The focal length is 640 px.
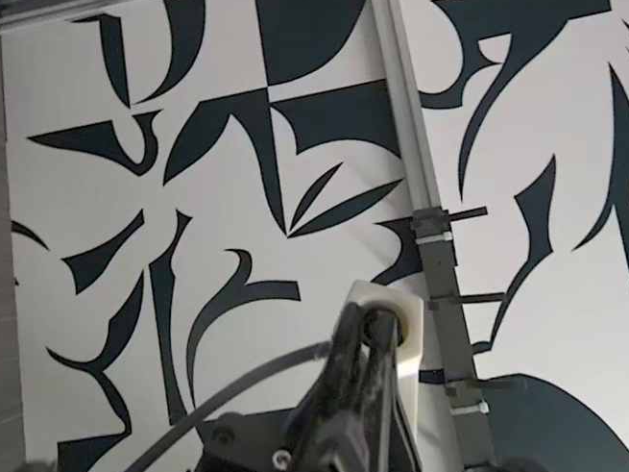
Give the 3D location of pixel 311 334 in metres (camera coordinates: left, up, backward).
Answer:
(0.005, -0.094, -0.727)

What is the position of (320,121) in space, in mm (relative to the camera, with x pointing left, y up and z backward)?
(-6, 127, -733)

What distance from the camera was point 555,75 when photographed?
709 millimetres

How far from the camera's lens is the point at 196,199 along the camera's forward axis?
74.4cm

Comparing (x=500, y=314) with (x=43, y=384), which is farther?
(x=43, y=384)

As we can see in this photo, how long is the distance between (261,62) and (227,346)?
0.308 meters

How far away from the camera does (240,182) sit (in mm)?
740

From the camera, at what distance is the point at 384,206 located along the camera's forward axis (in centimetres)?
72.5

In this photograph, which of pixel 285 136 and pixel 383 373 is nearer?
pixel 383 373

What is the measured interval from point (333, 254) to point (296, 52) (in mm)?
223

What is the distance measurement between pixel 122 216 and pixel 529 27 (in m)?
0.507

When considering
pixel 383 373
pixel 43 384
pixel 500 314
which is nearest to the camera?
pixel 383 373

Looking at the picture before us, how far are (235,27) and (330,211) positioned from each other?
0.236m

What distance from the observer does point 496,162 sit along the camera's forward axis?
0.711 metres

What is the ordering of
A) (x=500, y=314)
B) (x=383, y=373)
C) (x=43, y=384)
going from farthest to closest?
(x=43, y=384) → (x=500, y=314) → (x=383, y=373)

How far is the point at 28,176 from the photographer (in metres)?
0.762

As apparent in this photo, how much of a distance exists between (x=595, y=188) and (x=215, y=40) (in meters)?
0.449

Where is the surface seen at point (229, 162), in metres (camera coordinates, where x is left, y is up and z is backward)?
(0.101, 0.083, -0.742)

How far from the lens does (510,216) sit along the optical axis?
2.325ft

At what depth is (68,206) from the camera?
2.482ft

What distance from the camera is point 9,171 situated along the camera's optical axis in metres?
0.764

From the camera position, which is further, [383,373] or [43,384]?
[43,384]

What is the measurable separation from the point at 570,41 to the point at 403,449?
0.621 m
